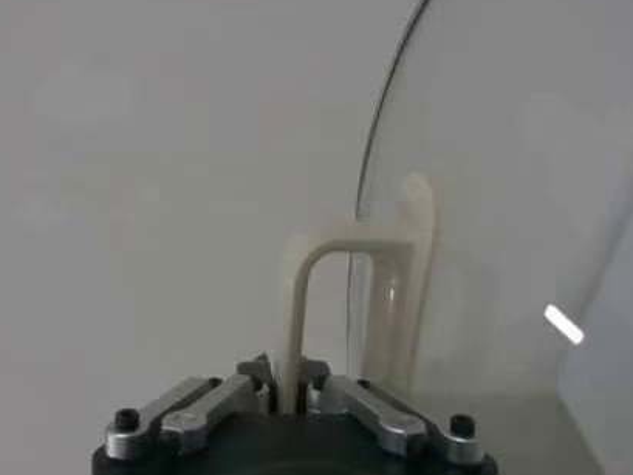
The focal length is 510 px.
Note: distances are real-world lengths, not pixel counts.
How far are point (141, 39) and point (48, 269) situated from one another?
0.294m

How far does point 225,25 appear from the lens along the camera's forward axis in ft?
1.602

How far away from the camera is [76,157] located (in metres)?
0.533

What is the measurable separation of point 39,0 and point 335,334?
491 mm

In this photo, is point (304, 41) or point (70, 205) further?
point (70, 205)

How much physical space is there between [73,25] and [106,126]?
102mm

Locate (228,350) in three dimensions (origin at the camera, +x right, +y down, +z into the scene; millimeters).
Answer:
(-114, 144, 642)

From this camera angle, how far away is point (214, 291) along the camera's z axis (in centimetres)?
61.2

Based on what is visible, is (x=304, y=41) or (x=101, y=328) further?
(x=101, y=328)

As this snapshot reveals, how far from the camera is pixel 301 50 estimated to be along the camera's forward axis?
49.8 centimetres

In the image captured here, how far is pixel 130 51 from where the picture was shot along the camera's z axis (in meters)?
0.490

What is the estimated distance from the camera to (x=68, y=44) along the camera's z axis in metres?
0.485

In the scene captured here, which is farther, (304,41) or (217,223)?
(217,223)

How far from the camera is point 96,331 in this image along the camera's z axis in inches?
24.04

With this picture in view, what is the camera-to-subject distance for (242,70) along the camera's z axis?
50.1cm

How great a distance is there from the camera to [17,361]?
605mm

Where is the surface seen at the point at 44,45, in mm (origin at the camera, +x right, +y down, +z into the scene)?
(-274, -193, 483)

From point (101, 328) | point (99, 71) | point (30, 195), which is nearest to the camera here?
point (99, 71)

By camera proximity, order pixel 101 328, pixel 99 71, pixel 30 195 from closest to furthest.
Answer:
pixel 99 71, pixel 30 195, pixel 101 328

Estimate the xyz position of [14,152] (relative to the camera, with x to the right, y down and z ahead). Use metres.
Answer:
(-0.333, -0.094, 0.527)

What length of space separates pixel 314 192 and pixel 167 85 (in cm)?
18.9

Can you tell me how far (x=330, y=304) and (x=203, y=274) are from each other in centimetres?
15.8

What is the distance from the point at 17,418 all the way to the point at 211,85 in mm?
502
